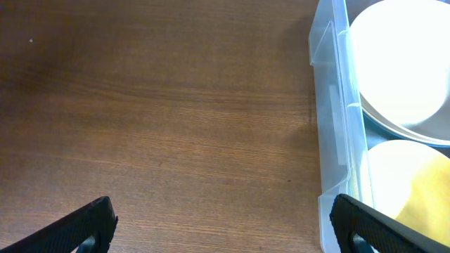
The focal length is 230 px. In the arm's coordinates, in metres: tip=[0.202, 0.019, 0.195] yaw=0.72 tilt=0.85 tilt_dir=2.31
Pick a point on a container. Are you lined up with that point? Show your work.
Container: at (342, 140)
Where the gripper would land if lowered vertically: (228, 217)
Error right in the image ≈ 0.105 m
Error up in the image ≈ 0.064 m
Image right, in the arm's axes = (cos(yaw), sin(yaw)) = (cos(0.72), sin(0.72)) = (0.752, 0.659)
Image up, in the arm's axes = (-sin(yaw), cos(yaw)) = (-0.659, 0.752)
Move = error right × image right + error up × image up = 0.105 × (0.752, 0.659) + 0.064 × (-0.659, 0.752) = (0.037, 0.117) m
Goal = tip + move = (0.202, 0.019) + (0.037, 0.117) = (0.239, 0.136) m
Length of the move = √(0.037² + 0.117²) = 0.123 m
Lined up (within 0.02 m)? 0.123 ≥ 0.02, so no
